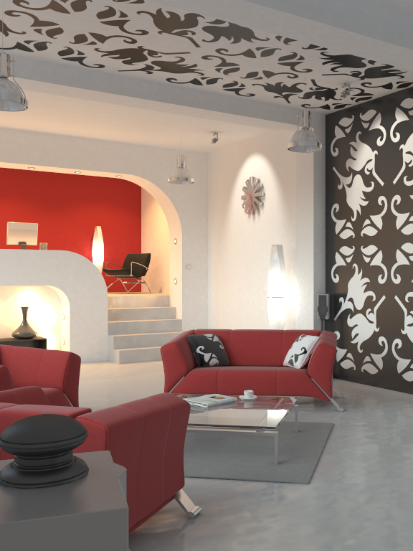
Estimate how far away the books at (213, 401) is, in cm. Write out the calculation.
Opposite edges: (189, 404), (235, 397)
Actual span ≈ 38.7 cm
Span in pixels = √((235 − 189)² + (404 − 397)²) = 47 px
Focal length ≈ 640 px
Distance = focal length × actual span ÷ span in pixels = 640 × 38.7 ÷ 47 = 527.0 cm
